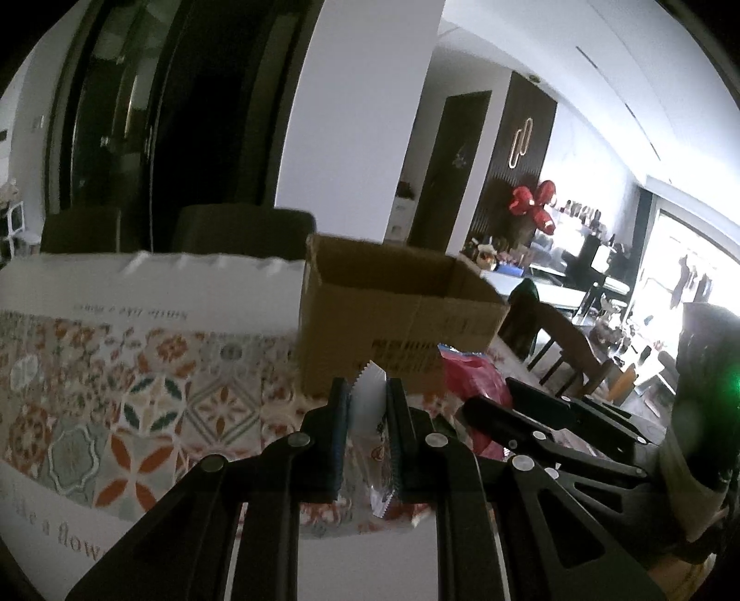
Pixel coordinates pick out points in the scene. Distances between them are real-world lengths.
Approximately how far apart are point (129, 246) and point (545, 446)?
1.88 m

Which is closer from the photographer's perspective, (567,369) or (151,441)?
(151,441)

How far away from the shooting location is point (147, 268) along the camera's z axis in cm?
47.9

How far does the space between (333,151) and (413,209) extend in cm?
248.4

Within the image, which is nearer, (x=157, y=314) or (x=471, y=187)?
(x=157, y=314)

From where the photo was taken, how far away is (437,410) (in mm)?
353

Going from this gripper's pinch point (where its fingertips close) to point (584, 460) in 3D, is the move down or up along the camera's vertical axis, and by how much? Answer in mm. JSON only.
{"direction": "down", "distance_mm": 28}

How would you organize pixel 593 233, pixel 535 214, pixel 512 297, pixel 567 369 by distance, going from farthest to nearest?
pixel 593 233
pixel 535 214
pixel 512 297
pixel 567 369

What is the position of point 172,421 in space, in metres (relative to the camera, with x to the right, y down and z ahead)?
(-0.211, 0.116, 0.240)

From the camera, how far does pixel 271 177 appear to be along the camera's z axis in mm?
1175

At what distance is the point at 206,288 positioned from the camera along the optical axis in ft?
1.56

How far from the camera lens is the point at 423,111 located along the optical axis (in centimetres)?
317.6

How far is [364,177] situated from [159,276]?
110.5 cm

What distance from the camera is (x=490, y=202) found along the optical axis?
7.691ft

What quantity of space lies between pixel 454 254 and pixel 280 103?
7.042 feet

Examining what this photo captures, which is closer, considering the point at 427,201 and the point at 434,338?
the point at 434,338

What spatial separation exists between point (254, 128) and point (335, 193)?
568 millimetres

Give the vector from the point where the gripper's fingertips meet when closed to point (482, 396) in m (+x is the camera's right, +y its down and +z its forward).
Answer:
(0.060, 0.008, 0.005)

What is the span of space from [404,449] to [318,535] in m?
0.20

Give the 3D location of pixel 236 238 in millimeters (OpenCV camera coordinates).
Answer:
(-316, -185, 624)

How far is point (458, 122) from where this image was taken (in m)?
2.57

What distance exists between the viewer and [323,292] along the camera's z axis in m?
0.25

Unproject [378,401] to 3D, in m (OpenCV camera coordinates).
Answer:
(0.005, 0.036, 0.115)

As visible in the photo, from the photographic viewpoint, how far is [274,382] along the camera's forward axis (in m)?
0.33

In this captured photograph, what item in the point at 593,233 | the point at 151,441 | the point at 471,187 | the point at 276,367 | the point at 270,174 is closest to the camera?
the point at 151,441

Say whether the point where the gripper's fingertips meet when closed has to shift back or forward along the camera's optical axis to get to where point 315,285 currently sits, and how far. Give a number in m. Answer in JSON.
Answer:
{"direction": "forward", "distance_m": 0.127}

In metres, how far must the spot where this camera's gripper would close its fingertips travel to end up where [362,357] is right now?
0.18
